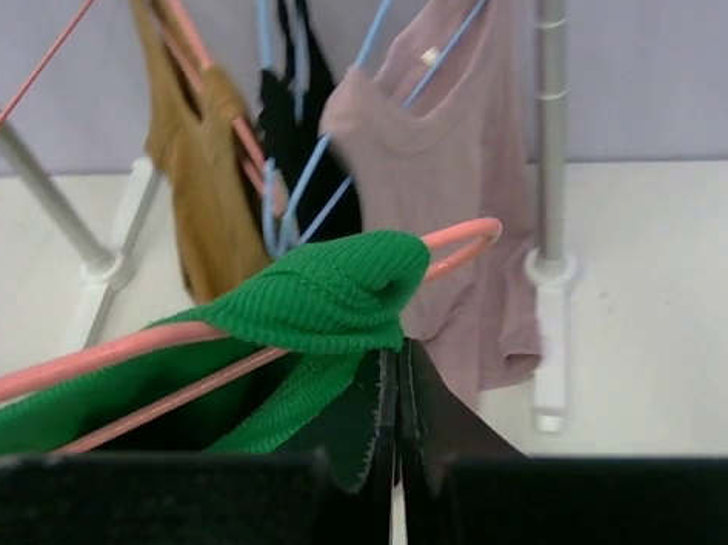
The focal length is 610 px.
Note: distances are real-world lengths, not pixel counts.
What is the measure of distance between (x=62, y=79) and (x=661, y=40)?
70.6cm

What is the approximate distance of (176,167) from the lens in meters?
0.563

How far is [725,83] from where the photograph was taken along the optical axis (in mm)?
639

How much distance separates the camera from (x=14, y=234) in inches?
33.53

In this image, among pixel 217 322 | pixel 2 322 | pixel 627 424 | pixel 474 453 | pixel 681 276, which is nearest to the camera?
pixel 474 453

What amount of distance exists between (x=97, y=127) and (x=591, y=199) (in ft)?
2.141

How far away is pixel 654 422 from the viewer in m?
0.543

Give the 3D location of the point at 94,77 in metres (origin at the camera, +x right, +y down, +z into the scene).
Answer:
(-0.331, -0.240, 0.761)

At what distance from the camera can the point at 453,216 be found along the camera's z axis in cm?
51.6

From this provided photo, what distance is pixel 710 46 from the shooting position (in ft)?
1.993

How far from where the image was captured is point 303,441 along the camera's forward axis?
0.086m

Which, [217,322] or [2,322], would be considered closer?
[217,322]

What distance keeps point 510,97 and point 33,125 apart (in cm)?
65.5

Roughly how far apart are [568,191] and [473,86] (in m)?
0.312

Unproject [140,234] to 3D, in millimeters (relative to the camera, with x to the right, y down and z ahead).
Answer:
(-292, -50, 810)

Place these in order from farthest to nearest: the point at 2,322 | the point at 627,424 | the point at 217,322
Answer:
1. the point at 2,322
2. the point at 627,424
3. the point at 217,322

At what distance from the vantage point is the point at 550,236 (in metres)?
0.591

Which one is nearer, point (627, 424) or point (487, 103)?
point (487, 103)

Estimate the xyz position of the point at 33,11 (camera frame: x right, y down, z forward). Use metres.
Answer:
(-0.371, -0.293, 0.697)

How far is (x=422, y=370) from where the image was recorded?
0.391 feet

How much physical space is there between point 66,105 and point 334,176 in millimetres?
600

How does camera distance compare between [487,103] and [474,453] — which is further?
[487,103]

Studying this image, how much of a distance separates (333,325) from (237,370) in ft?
0.122
